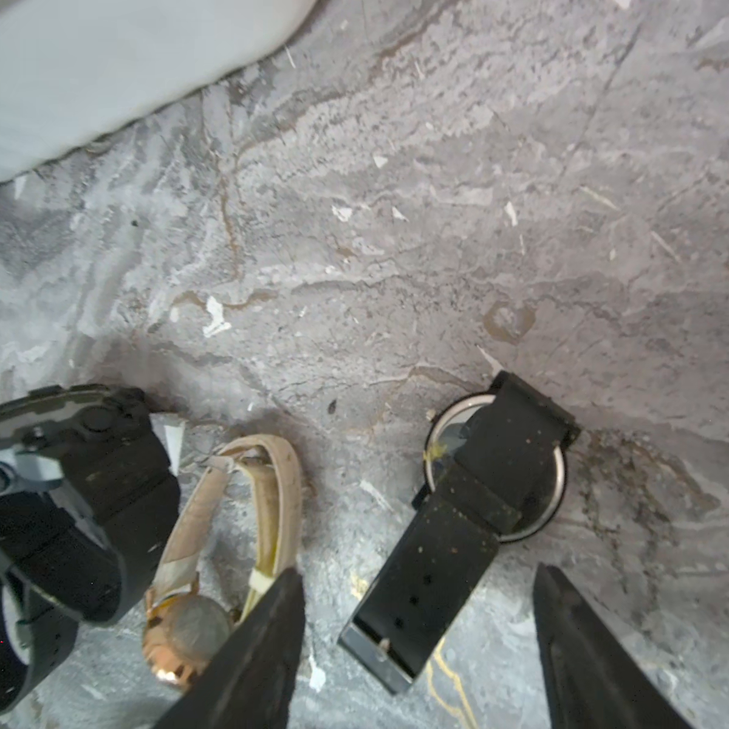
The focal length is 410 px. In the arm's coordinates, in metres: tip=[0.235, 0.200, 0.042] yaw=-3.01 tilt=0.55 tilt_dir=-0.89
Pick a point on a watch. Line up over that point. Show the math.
Watch: at (190, 624)
Spot straight below the gripper: (439, 568)
Error right in the picture ≈ -0.087 m
Error up in the picture ≈ -0.033 m
Picture right, in the arm's axes = (cos(yaw), sin(yaw)) = (cos(-3.01), sin(-3.01)) = (-0.991, -0.131)
Picture up, in the arm's axes = (-sin(yaw), cos(yaw)) = (0.131, -0.991)
Move = error right × picture right + error up × picture up = -0.087 × (-0.991, -0.131) + (-0.033) × (0.131, -0.991) = (0.082, 0.044) m
Target = tip + move = (0.235, 0.200) + (0.082, 0.044) = (0.317, 0.244) m
Length of the move = √(0.082² + 0.044²) = 0.093 m
Already lined up (within 0.02 m)? 0.093 ≥ 0.02, so no
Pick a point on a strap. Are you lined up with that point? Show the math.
Strap: at (275, 479)
Spot straight below the gripper: (439, 568)
Error right in the picture ≈ -0.061 m
Error up in the picture ≈ 0.013 m
Picture right, in the arm's axes = (cos(yaw), sin(yaw)) = (cos(-3.01), sin(-3.01)) = (-0.991, -0.131)
Picture up, in the arm's axes = (-sin(yaw), cos(yaw)) = (0.131, -0.991)
Move = error right × picture right + error up × picture up = -0.061 × (-0.991, -0.131) + 0.013 × (0.131, -0.991) = (0.062, -0.005) m
Target = tip + move = (0.235, 0.200) + (0.062, -0.005) = (0.297, 0.195) m
Length of the move = √(0.062² + (-0.005)²) = 0.062 m
Lined up (within 0.02 m)? 0.062 ≥ 0.02, so no
